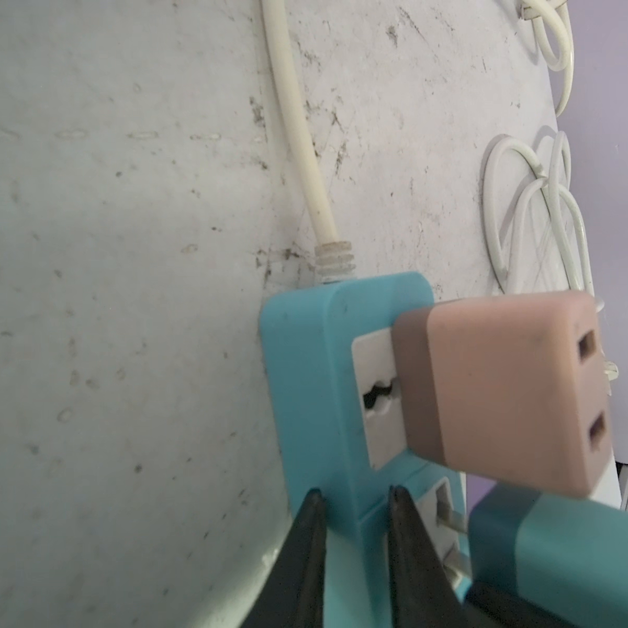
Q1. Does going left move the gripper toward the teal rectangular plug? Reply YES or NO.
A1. NO

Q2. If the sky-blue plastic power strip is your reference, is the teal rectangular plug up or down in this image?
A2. down

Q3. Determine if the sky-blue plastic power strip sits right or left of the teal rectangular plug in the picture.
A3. left

